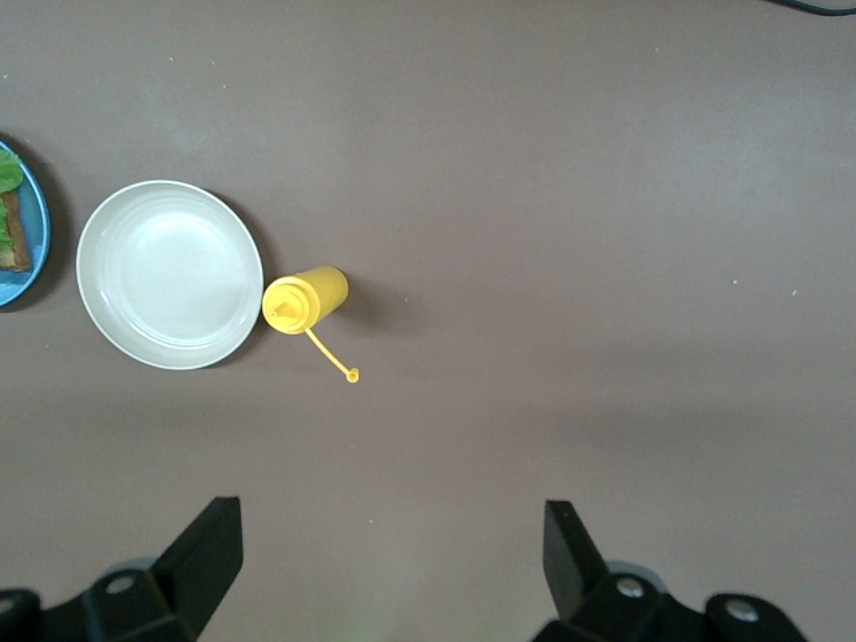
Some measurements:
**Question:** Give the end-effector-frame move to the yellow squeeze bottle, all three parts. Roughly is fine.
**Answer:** left: 9 centimeters, then up: 5 centimeters, then forward: 25 centimeters

